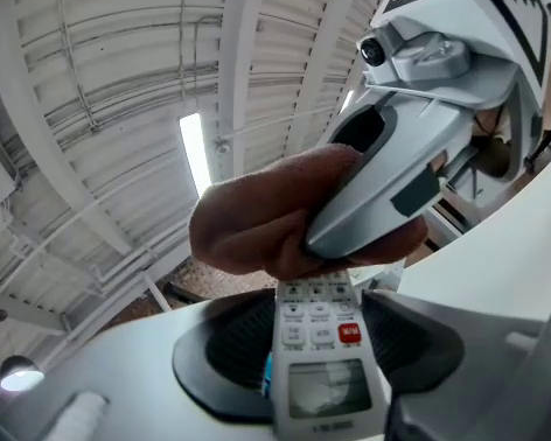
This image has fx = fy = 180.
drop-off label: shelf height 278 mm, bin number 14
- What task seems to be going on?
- A remote control is being handled with a gripper.
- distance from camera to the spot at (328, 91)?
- 3.11 m
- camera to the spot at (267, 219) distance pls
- 0.10 m
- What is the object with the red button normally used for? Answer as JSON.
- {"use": "controlling a device remotely"}
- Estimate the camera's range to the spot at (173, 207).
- 2.62 m
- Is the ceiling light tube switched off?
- No, it's lit.
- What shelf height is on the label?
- The label gives a shelf height of 278 mm.
